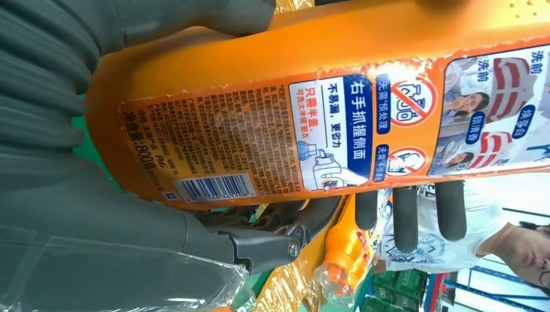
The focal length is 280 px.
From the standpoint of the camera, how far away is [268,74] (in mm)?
96

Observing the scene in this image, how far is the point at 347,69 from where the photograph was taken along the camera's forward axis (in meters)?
0.092
